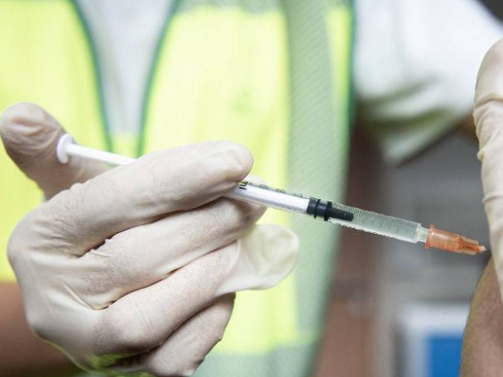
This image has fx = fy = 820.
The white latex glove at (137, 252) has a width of 10 centimeters.
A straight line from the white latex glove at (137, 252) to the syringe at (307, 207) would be 6 centimeters long.
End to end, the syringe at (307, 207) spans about 15 centimeters.
